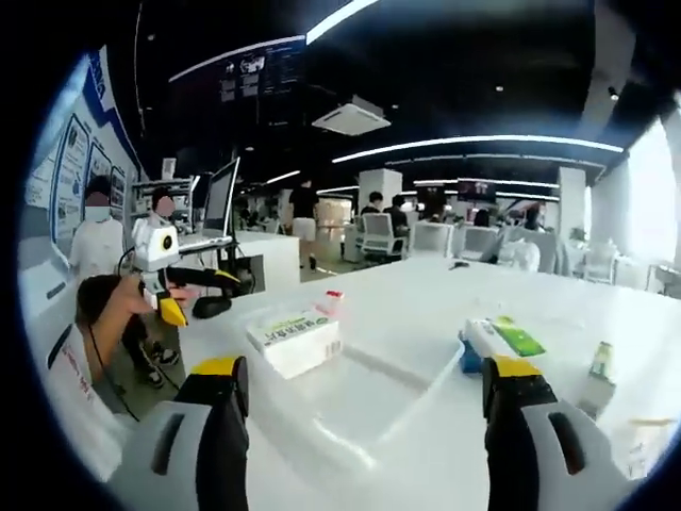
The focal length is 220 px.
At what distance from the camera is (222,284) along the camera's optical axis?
33.4cm

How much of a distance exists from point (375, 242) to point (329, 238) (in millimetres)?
1989

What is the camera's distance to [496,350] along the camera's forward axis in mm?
215

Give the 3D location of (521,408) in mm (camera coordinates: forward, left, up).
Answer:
(50, -54, -51)

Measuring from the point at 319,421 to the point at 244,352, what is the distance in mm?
177

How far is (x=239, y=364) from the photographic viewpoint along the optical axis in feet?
0.29

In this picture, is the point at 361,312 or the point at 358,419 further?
the point at 361,312

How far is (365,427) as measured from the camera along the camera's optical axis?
0.18 meters

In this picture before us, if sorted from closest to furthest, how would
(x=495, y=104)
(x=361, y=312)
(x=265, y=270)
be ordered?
(x=361, y=312) → (x=265, y=270) → (x=495, y=104)

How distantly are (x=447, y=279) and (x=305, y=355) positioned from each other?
0.60m

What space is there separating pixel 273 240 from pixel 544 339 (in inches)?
80.60

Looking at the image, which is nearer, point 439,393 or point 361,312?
point 439,393

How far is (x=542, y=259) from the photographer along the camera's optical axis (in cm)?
114.2

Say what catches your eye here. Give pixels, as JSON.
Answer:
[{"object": "small bottle", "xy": [601, 362]}]

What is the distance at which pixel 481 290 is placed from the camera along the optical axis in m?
0.61

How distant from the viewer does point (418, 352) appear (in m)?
0.32

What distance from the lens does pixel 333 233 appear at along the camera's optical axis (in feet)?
16.18

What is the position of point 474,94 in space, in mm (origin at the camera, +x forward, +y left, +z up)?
(2179, -1498, 2249)
